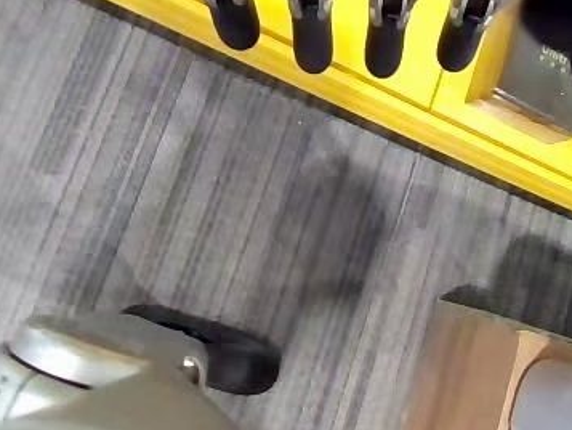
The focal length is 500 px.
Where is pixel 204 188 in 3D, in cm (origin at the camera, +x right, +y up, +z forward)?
(-9.6, 3.3, 62.3)

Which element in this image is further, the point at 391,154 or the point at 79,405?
the point at 391,154

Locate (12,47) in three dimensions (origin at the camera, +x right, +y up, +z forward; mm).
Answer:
(-293, 183, 595)

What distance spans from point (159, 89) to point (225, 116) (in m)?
0.08

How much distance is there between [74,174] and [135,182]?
6.3 centimetres

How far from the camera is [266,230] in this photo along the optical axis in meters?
0.63

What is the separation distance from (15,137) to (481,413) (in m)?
0.59

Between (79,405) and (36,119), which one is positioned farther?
(36,119)

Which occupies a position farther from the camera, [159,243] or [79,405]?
[159,243]

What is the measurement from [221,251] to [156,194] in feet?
0.33

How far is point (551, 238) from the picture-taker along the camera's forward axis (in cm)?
69.4

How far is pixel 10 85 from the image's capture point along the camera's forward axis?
59.4 cm

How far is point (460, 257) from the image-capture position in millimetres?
672

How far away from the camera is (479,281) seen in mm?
676

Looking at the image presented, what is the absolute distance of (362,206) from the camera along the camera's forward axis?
653 mm

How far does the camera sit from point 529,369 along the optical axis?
0.50 meters

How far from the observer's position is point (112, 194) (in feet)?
2.00

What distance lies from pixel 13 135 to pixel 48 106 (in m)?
0.05

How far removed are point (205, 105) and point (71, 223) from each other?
0.20 m

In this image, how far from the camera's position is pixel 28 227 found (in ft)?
1.95

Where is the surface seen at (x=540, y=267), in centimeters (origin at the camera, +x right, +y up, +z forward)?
(37.2, -7.6, 69.0)
